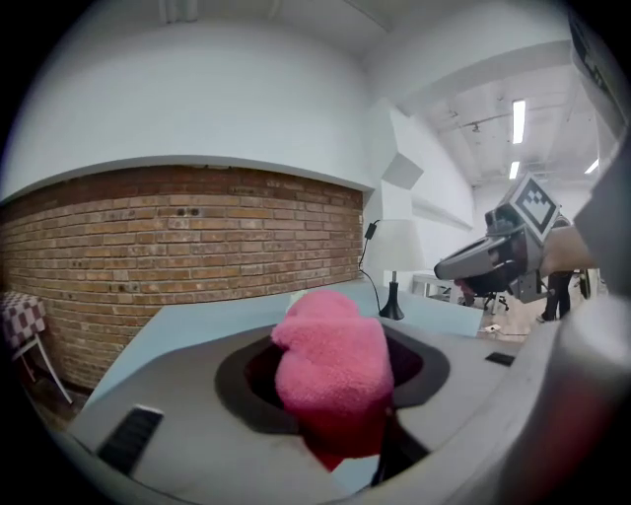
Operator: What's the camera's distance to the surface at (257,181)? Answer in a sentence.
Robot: The camera sees the surface at (257,181) at a depth of 0.701 m.
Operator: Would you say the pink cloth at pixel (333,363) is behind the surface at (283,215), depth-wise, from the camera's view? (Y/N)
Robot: N
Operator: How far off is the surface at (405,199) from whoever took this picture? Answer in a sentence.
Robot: The depth at the surface at (405,199) is 1.064 m.
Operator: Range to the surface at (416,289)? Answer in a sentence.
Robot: Along the camera's viewing axis, the surface at (416,289) is 1.202 m out.
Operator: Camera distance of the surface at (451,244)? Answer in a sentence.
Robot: The picture puts the surface at (451,244) at a depth of 2.111 m.
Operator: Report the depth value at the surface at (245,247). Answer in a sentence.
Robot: In this image, the depth of the surface at (245,247) is roughly 0.687 m.
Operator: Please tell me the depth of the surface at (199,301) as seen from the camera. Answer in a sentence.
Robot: As far as I can tell, the surface at (199,301) is 0.570 m from the camera.
